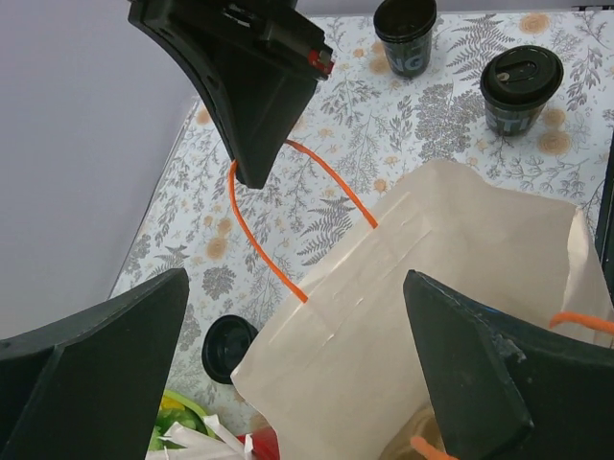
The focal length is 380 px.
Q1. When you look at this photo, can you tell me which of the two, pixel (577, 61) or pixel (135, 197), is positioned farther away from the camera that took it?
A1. Pixel (135, 197)

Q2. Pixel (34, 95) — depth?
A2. 540 mm

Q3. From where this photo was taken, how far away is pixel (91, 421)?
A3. 82 mm

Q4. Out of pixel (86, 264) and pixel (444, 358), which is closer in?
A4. Pixel (444, 358)

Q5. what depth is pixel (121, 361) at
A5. 96 mm

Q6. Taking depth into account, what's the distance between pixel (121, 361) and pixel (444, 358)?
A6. 90 mm

